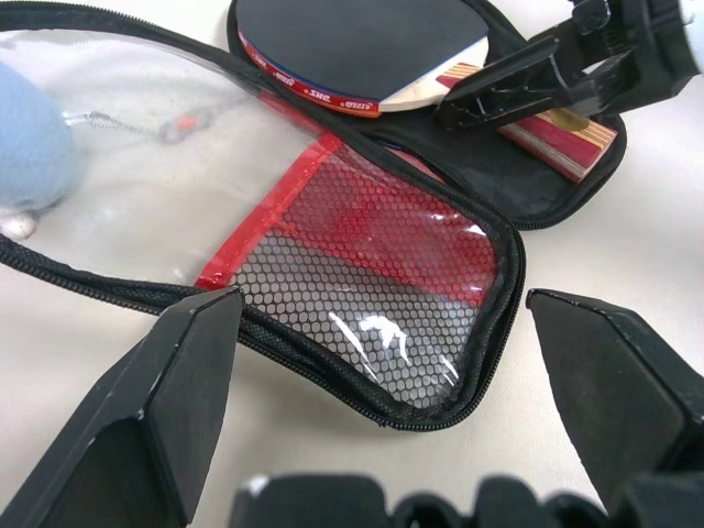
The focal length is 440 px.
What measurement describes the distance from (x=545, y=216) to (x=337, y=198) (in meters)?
0.106

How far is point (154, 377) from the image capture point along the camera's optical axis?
63mm

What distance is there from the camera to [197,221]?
7.97 inches

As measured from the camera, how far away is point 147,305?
0.128 m

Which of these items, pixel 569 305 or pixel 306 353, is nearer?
pixel 569 305

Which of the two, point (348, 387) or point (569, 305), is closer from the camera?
point (569, 305)

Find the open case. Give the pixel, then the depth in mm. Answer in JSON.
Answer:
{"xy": [363, 242], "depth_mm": 183}

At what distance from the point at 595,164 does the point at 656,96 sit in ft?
0.169

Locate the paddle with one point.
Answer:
(363, 55)

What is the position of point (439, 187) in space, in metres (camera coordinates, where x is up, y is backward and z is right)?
(0.038, -0.209, 0.042)

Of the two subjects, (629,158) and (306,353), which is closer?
(306,353)

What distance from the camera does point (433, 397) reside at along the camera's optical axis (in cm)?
15.9

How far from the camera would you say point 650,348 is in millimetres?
69

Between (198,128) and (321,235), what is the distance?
0.102 meters

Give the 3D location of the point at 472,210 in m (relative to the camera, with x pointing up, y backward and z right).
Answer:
(0.027, -0.209, 0.058)

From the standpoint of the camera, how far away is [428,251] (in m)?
0.192

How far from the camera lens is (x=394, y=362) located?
0.160 meters

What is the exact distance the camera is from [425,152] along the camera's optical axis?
229 millimetres

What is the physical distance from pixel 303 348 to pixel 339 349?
0.015m
